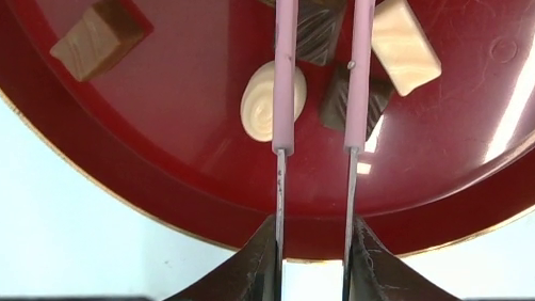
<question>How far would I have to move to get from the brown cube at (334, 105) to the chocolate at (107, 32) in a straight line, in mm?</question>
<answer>100 mm</answer>
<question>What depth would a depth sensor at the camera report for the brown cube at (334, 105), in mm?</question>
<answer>176 mm</answer>
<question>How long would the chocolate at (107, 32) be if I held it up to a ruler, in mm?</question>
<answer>38 mm</answer>
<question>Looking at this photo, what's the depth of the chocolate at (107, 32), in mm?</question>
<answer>173 mm</answer>
